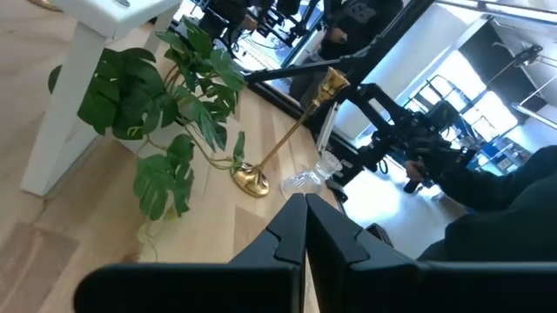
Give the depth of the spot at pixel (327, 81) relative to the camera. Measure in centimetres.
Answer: 34.7 cm
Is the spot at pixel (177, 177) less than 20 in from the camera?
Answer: yep
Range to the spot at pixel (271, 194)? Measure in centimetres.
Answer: 43.9 cm
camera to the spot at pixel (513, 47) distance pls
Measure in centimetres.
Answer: 393.0 cm
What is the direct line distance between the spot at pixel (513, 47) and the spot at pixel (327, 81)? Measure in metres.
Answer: 5.052 m
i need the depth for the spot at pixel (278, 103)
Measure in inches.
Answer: 30.5 in
